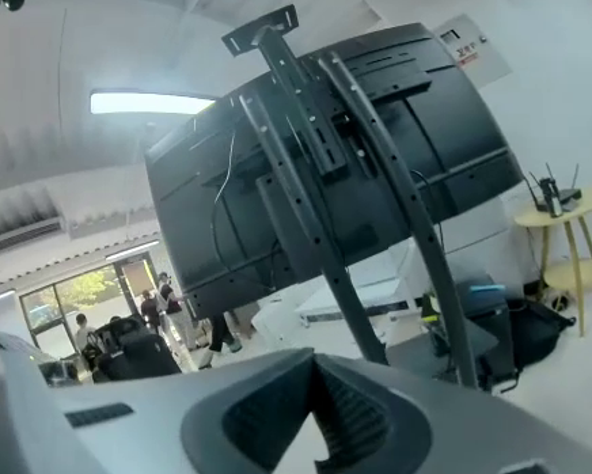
The estimated depth of the point at (169, 84) from the camera is 1.48 m.
The point at (417, 284) sits deeper in the scene than the point at (384, 120), by 1.17 m.
The point at (239, 67) is at a depth of 1.63 m.
